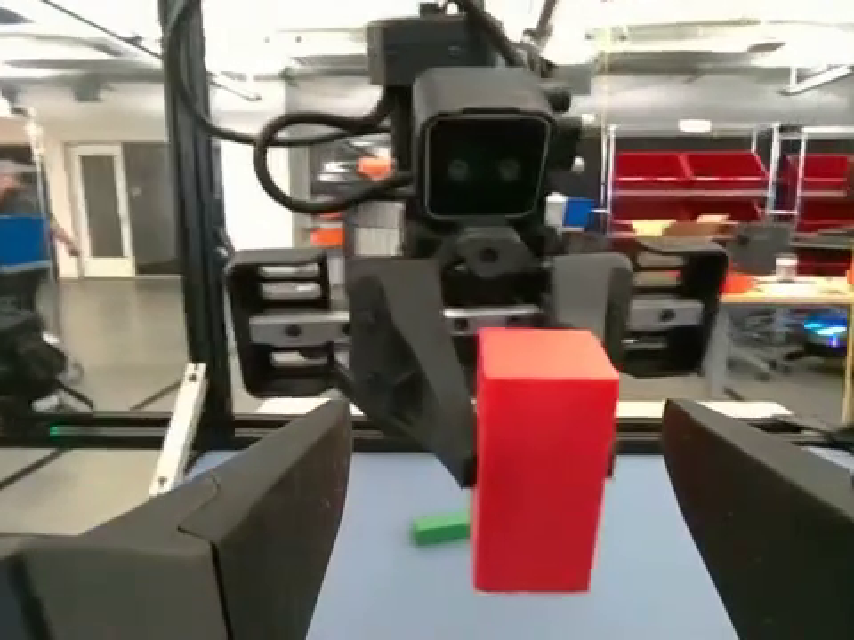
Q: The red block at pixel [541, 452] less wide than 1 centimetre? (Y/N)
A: N
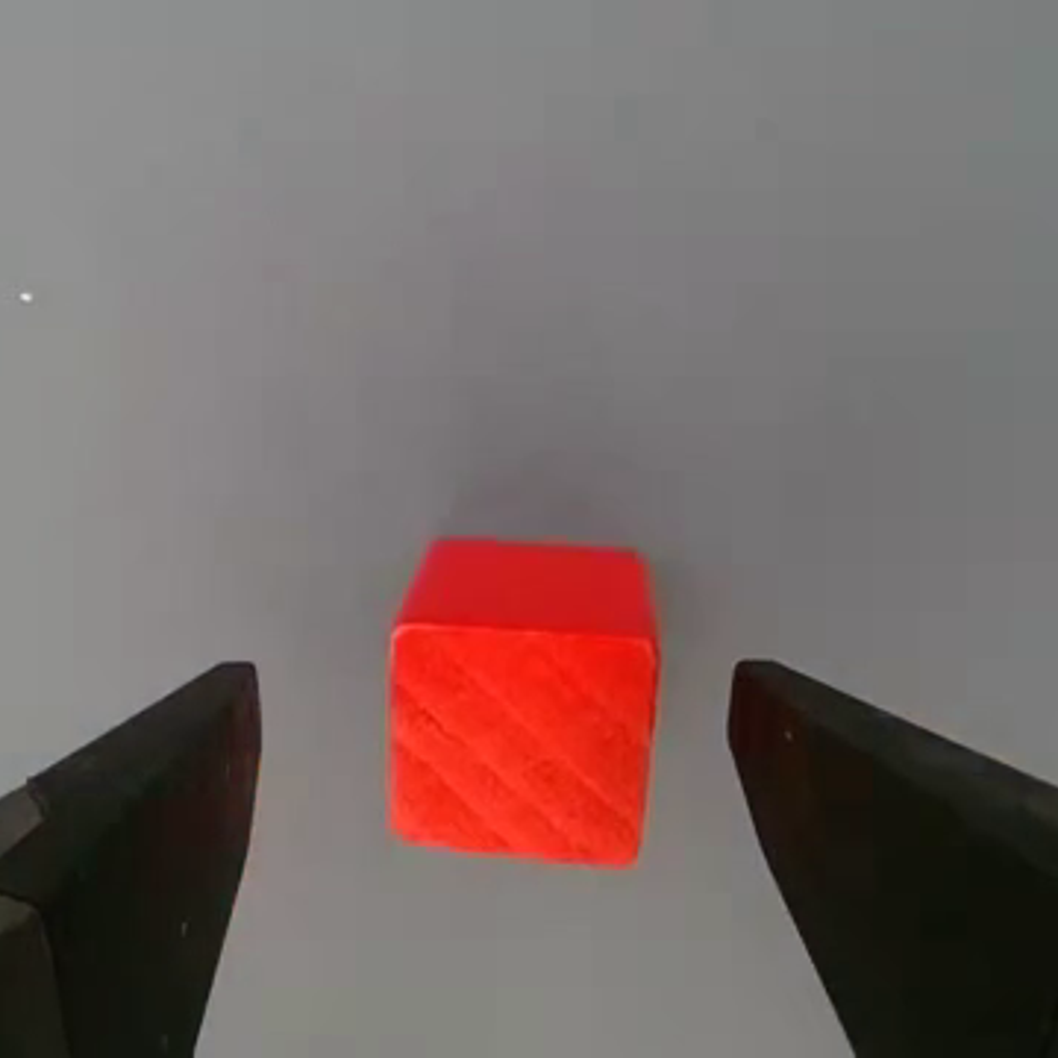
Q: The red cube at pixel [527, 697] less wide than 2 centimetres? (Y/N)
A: N
